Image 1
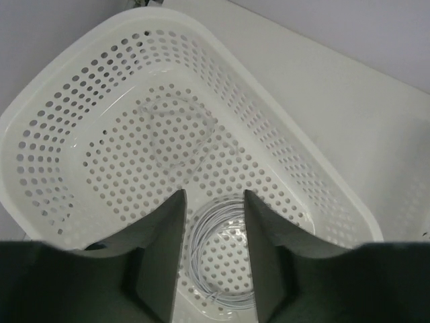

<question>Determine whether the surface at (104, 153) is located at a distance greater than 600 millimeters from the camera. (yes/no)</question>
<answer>No</answer>
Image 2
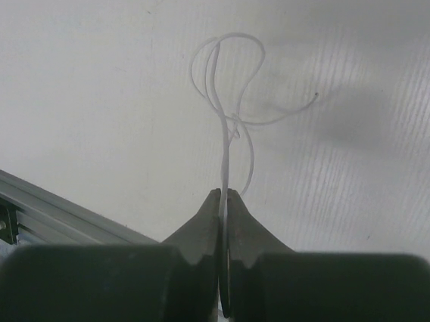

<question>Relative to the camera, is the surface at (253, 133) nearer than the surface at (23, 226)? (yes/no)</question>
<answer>Yes</answer>
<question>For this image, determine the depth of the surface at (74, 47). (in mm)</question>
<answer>I'd say 303 millimeters.</answer>
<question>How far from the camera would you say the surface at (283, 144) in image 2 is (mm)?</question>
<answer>227 millimeters.</answer>
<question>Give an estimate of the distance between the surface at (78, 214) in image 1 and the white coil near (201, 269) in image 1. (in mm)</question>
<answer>Straight line: 154 millimeters.</answer>
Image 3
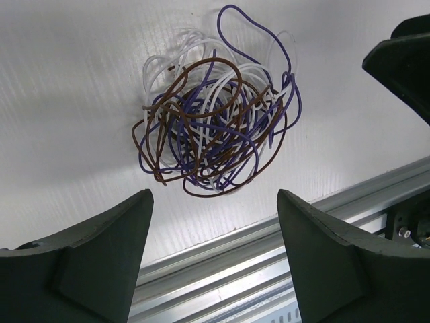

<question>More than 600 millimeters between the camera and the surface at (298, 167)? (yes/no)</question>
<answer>No</answer>
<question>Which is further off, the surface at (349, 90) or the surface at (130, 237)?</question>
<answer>The surface at (349, 90) is more distant.</answer>
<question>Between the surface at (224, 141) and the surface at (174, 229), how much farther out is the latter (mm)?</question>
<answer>Just about 51 millimeters.</answer>
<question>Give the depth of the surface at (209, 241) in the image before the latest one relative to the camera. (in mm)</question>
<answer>I'd say 82 millimeters.</answer>
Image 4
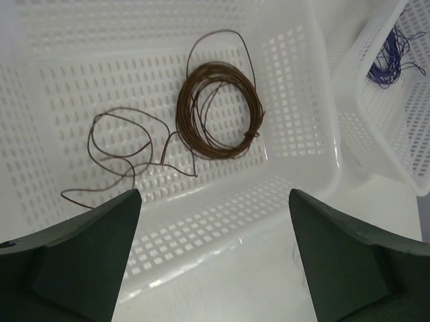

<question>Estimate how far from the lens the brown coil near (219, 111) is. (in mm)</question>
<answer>It's roughly 357 millimeters from the lens.</answer>
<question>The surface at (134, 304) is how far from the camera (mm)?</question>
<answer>The camera is 325 millimeters from the surface at (134, 304).</answer>
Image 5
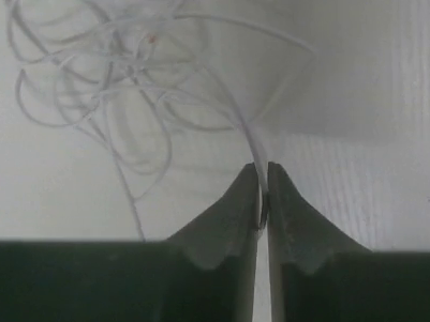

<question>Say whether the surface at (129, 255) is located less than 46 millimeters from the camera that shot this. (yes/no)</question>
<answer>Yes</answer>
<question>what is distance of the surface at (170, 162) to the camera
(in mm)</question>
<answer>Roughly 189 millimeters from the viewpoint.</answer>
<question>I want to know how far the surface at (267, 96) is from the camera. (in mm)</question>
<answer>About 160 millimeters from the camera.</answer>
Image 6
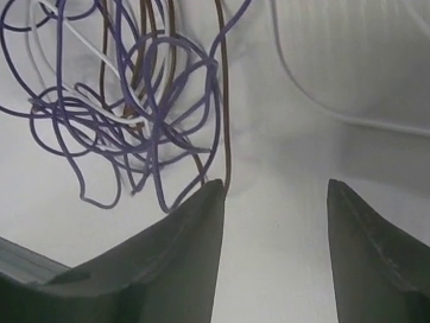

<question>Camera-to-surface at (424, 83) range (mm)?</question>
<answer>About 122 millimeters.</answer>
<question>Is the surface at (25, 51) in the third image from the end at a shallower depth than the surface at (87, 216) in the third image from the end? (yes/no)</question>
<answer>No</answer>
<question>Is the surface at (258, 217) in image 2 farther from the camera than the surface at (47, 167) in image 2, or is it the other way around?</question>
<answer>It would be the surface at (47, 167) in image 2.</answer>
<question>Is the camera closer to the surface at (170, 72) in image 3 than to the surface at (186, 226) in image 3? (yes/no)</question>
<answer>Yes</answer>
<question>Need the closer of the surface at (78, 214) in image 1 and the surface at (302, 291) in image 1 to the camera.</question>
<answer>Pretty sure it's the surface at (302, 291) in image 1.</answer>
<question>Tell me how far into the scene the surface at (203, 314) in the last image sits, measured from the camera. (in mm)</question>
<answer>Depth: 111 millimeters.</answer>
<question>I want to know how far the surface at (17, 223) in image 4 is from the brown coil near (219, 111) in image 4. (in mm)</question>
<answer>It comes to 254 millimeters.</answer>
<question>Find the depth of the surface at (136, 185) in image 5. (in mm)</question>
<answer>Roughly 202 millimeters from the viewpoint.</answer>
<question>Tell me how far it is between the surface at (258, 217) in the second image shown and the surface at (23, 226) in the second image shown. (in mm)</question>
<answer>Around 385 millimeters.</answer>
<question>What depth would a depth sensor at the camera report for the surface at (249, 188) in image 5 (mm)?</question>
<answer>Roughly 118 millimeters from the viewpoint.</answer>
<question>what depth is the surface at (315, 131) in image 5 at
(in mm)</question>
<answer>The depth is 162 millimeters.</answer>
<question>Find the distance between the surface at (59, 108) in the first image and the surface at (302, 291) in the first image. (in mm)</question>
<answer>Around 290 millimeters, point to point.</answer>
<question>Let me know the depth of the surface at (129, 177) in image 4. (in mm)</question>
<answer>307 millimeters, roughly.</answer>
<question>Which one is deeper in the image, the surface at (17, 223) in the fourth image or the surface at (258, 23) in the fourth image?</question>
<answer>The surface at (258, 23) in the fourth image lies farther out.</answer>
